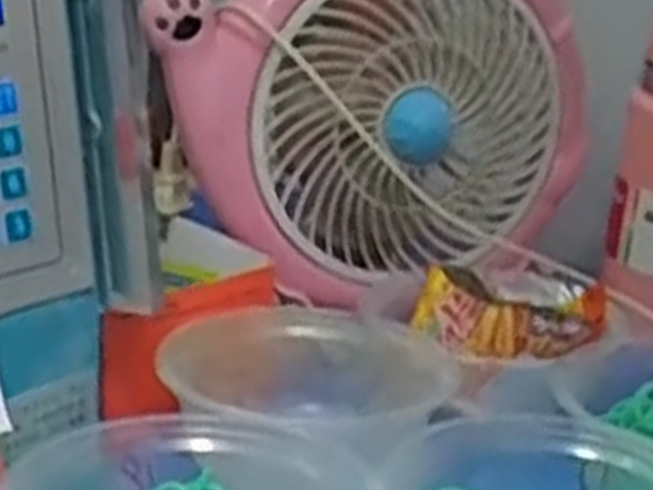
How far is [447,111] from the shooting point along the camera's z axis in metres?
0.69

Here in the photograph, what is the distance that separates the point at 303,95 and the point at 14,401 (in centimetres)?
26.7

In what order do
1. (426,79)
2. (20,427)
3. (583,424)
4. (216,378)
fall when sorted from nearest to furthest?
(20,427), (583,424), (216,378), (426,79)

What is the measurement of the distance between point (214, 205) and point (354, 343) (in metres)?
0.12

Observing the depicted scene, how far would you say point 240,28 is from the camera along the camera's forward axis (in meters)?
0.66

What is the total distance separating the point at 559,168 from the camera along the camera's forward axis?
742 millimetres

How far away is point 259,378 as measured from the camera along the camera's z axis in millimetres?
631

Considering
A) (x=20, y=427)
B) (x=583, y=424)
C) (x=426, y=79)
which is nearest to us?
(x=20, y=427)

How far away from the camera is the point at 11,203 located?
1.541 feet

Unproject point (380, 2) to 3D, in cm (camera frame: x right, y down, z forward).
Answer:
(3.0, -13.2, 69.4)

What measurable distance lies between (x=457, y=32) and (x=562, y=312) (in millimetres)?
177

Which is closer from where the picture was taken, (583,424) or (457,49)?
(583,424)

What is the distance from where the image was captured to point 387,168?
683 millimetres

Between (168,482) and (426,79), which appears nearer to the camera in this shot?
(168,482)

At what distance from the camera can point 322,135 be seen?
687 millimetres

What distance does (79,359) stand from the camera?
1.666ft

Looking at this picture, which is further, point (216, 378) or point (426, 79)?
point (426, 79)

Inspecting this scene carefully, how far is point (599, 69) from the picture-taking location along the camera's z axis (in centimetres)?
113.2

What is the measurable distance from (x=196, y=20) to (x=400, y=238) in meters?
0.17

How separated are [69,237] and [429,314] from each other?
0.688 feet

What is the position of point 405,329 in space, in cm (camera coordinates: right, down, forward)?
(3.9, 4.2, 63.1)

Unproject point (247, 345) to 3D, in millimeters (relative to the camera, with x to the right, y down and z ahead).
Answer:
(-39, 50, 622)
